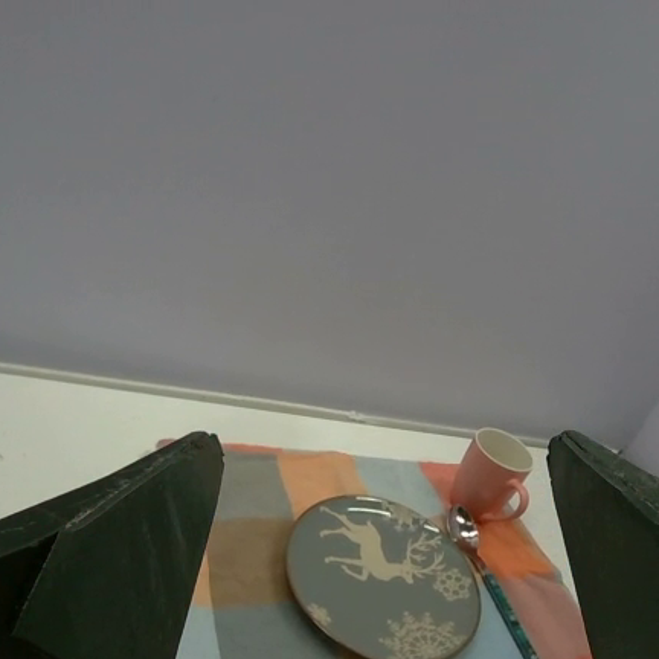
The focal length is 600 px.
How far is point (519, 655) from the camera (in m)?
0.606
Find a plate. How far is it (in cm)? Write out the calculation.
Pixel: (379, 575)
Edge pixels: (294, 528), (472, 635)
Size in the image = √((472 − 294)² + (635 − 528)²) = 208 px
True size ≈ 20.8 cm
Depth = focal length × true size ÷ size in the image = 600 × 20.8 ÷ 208 = 60.0 cm
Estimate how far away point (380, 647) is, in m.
0.538
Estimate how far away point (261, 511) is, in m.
0.629
